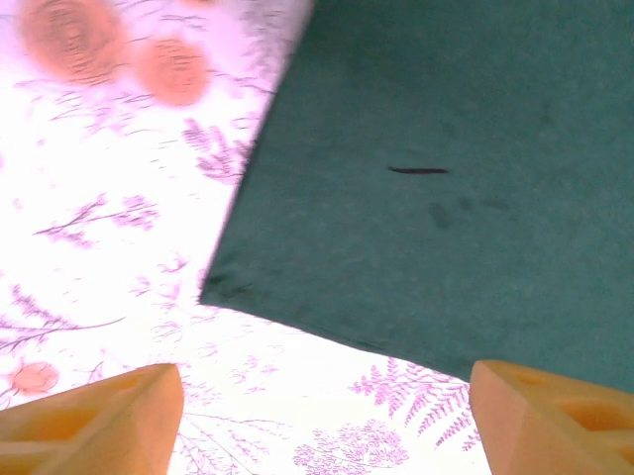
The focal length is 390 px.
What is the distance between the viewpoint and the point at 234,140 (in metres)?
0.179

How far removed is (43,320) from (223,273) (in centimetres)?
8.8

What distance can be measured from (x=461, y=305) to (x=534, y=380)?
0.507 feet

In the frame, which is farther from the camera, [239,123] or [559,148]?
[559,148]

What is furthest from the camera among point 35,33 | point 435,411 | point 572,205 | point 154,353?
point 435,411

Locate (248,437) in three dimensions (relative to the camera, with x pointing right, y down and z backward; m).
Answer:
(-0.042, 0.116, -0.223)

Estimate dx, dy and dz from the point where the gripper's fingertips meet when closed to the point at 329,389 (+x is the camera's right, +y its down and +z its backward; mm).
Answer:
(3, 54, -131)

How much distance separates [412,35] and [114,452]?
194 mm

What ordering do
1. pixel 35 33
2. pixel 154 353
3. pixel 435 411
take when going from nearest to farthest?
1. pixel 35 33
2. pixel 154 353
3. pixel 435 411

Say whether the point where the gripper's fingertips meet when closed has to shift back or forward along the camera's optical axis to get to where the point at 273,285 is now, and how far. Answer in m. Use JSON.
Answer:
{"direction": "forward", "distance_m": 0.107}

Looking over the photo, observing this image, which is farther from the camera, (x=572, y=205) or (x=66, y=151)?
(x=572, y=205)

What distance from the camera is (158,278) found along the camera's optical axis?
0.189 metres

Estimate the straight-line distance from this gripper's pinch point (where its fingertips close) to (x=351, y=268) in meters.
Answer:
0.116

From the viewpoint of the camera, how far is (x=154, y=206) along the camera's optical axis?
18.0cm

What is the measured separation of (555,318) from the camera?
0.243m

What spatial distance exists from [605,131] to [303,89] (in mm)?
172

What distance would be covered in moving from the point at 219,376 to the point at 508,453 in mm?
165

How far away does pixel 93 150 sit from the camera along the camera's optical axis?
0.554ft

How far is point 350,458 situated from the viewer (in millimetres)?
241

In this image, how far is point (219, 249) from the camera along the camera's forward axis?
0.191m

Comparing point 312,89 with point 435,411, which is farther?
point 435,411

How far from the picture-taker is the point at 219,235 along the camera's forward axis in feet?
0.621

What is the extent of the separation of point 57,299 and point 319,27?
0.177m

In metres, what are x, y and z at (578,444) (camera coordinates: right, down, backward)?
(0.038, 0.031, -0.057)

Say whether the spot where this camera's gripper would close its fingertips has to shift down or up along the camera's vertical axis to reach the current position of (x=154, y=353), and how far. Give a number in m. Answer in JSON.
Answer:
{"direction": "down", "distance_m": 0.026}

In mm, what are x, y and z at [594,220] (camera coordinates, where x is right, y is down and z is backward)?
(165, -11, -230)

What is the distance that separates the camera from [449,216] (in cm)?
21.0
